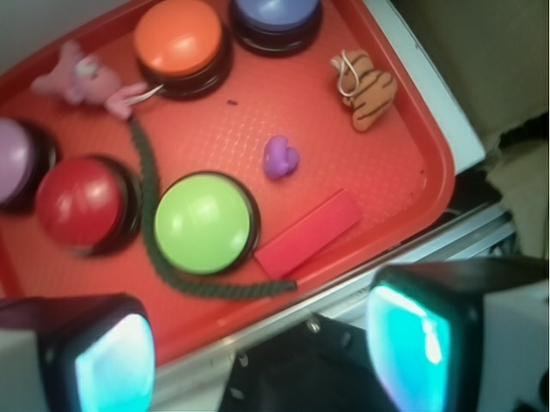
(1) If you stretched a string from the surface at (430, 250) straight to the surface at (190, 283), how long would it be?
1: 20.3 centimetres
2: 32.7 centimetres
3: 52.7 centimetres
Solution: 1
(2) What distance is there between the surface at (186, 33) and the surface at (275, 280)?
1: 21.1 centimetres
2: 14.4 centimetres
3: 9.9 centimetres
4: 30.7 centimetres
Solution: 1
(3) Give me the range from the camera to the surface at (118, 49).
1: 100.6 centimetres
2: 50.8 centimetres
3: 25.7 centimetres
Solution: 3
(4) Please tell me the depth of the surface at (462, 166) as seen from the camera.
1: 25.4 centimetres
2: 43.6 centimetres
3: 14.8 centimetres
Solution: 1
